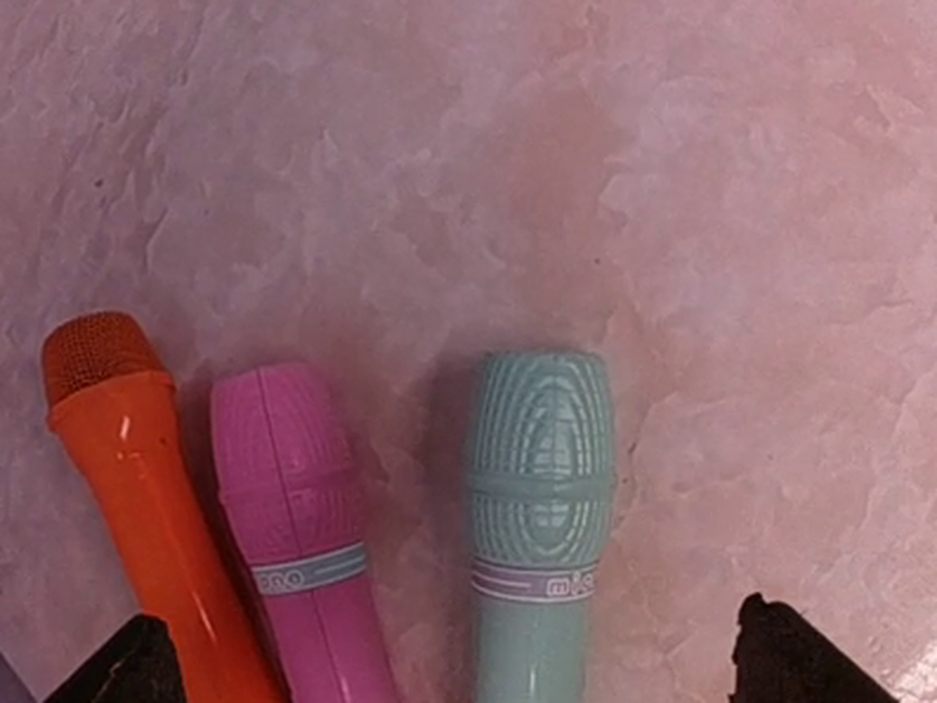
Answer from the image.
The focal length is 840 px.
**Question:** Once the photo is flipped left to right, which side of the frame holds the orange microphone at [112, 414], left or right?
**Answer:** right

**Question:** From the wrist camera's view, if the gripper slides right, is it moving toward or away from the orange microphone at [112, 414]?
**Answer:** away from

